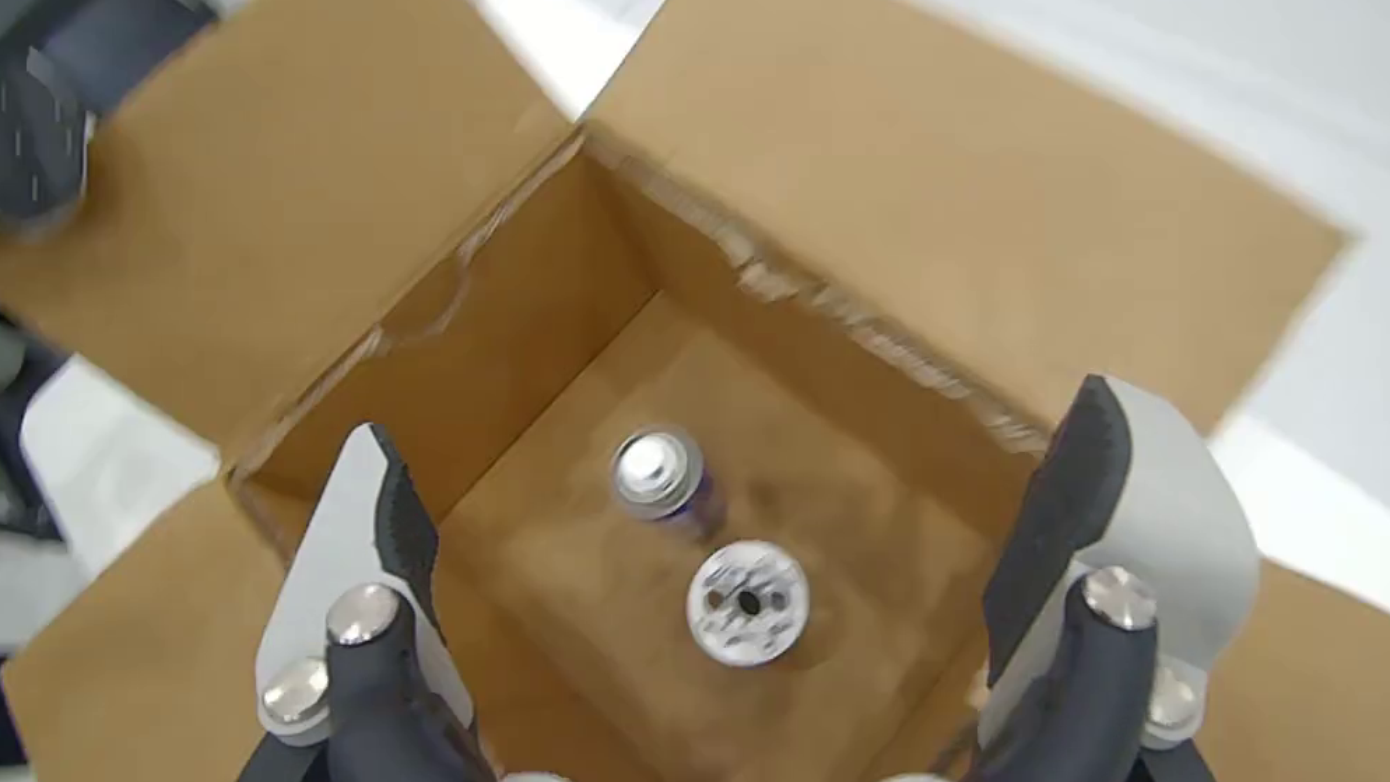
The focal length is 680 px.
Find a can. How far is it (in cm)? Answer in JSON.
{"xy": [660, 477], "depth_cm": 30.8}
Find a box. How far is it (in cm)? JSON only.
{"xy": [828, 235], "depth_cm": 27.8}
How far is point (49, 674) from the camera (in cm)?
25.1
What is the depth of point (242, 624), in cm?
25.2
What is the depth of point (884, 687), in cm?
35.7
